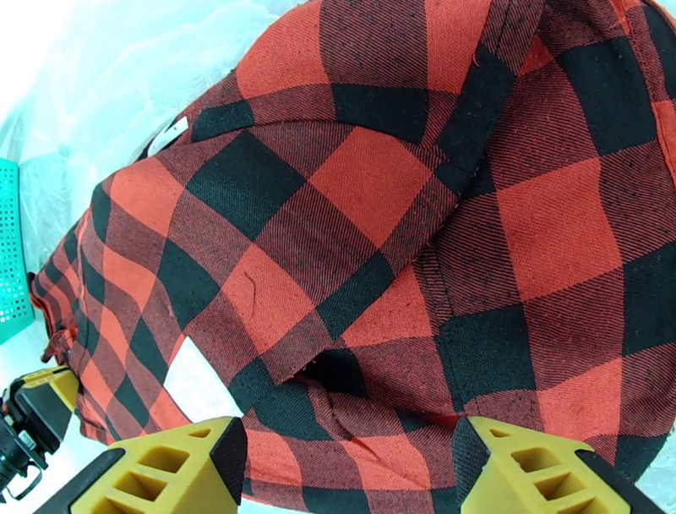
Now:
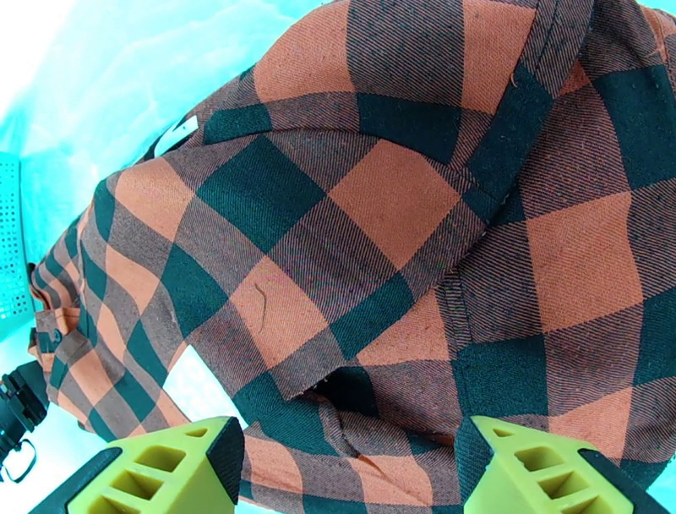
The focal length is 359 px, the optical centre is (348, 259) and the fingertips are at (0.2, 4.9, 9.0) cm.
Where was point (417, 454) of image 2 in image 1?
[409, 432]
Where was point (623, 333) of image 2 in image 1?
[604, 299]
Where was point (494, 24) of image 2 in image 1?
[454, 9]
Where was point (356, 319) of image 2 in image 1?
[340, 300]
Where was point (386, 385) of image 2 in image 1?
[373, 366]
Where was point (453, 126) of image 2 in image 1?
[422, 108]
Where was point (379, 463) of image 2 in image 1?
[373, 446]
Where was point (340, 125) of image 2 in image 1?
[318, 116]
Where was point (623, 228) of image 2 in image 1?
[595, 195]
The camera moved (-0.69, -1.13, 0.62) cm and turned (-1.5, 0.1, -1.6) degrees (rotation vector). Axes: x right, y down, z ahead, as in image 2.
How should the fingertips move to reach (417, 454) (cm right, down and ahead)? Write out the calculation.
In image 1: (409, 432)
Lens distortion: too large to triangulate
Depth ≈ 13.1 cm
Right of the camera ≈ 2.9 cm
Down from the camera ≈ 8.2 cm
Offset = (right, down, depth) - fingertips = (2.9, 8.2, 13.1) - (0.2, 4.9, 9.0) = (2.7, 3.3, 4.1) cm
Between the fingers? no
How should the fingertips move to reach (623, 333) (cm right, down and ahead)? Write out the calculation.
In image 1: (604, 299)
Lens distortion: too large to triangulate
Depth ≈ 8.9 cm
Right of the camera ≈ 9.2 cm
Down from the camera ≈ 2.5 cm
Offset = (right, down, depth) - fingertips = (9.2, 2.5, 8.9) - (0.2, 4.9, 9.0) = (9.0, -2.4, -0.1) cm
Between the fingers? no
